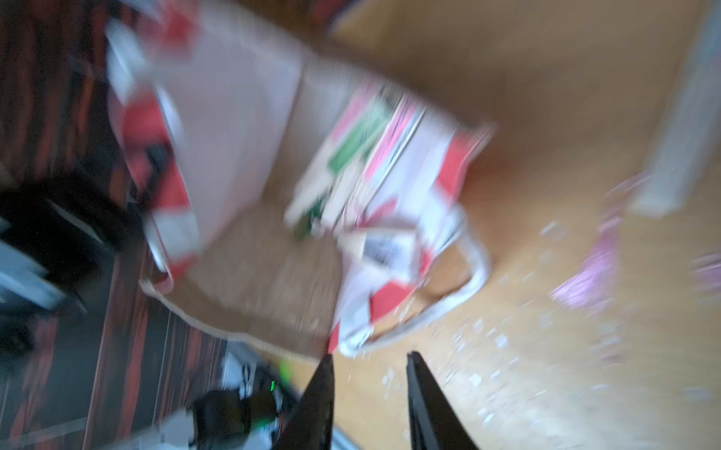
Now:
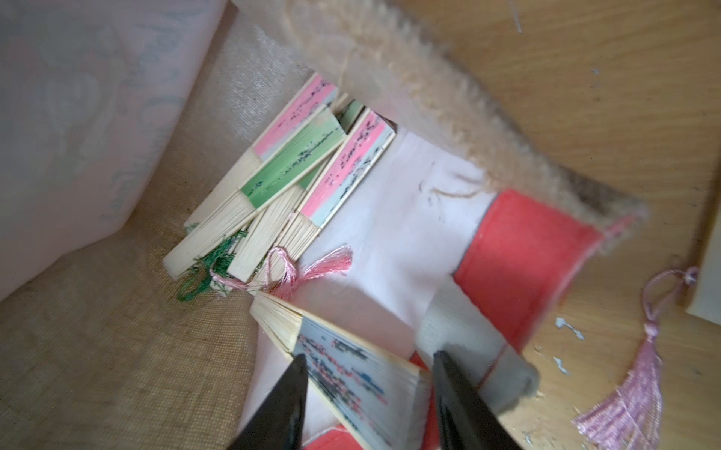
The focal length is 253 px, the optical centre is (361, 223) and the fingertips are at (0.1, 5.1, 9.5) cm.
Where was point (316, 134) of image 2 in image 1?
[370, 120]
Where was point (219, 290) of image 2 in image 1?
[316, 235]
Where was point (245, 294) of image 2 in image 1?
[331, 236]
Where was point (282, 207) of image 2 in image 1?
[351, 175]
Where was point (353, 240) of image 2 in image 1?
[398, 189]
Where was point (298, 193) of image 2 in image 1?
[361, 164]
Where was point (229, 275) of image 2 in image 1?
[322, 225]
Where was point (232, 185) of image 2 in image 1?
[318, 163]
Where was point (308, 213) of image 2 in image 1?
[368, 176]
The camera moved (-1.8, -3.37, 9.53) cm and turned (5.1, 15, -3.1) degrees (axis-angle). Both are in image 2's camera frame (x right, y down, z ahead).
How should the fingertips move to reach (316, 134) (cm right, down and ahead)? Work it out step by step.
Match in image 1: (370, 120)
Lens distortion: small
Corrected for the turn = (370, 120) rotated by (-5.1, -15, 3.1) degrees = (309, 142)
Shift in y = 142 - 134 = 8 px, too small to triangulate
Depth ≈ 20.6 cm
Right of the camera ≈ -3.6 cm
Down from the camera ≈ -6.8 cm
From the fingertips = (right, down, depth) - fingertips = (-3.6, -6.8, 20.6) - (0.1, 5.1, 9.5) = (-3.7, -11.9, 11.1) cm
If I closed now, would that point be between the fingertips? no
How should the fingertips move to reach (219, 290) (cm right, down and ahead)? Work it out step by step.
Match in image 1: (316, 235)
Lens distortion: small, but non-square pixels can throw off triangulation
Depth ≈ 25.6 cm
Right of the camera ≈ -14.4 cm
Down from the camera ≈ 6.3 cm
From the fingertips = (right, down, depth) - fingertips = (-14.4, 6.3, 25.6) - (0.1, 5.1, 9.5) = (-14.5, 1.2, 16.1) cm
If I closed now, would that point be between the fingertips? no
